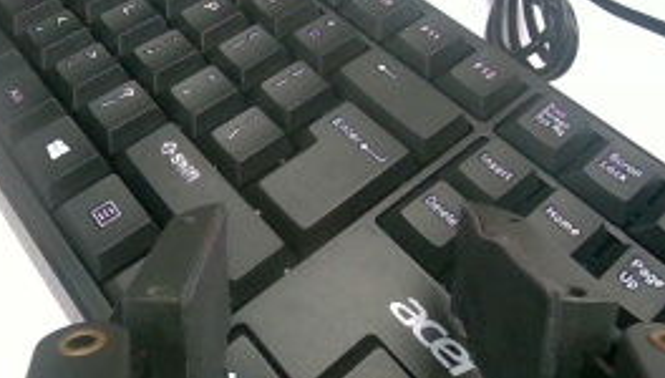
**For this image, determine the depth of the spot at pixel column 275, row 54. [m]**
0.149 m

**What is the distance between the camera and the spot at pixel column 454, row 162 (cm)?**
13.4 cm

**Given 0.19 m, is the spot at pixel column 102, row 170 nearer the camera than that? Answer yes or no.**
yes

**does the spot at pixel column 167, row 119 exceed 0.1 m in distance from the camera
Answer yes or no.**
yes

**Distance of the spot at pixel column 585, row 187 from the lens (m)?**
0.132 m

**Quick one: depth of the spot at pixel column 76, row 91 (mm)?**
140 mm

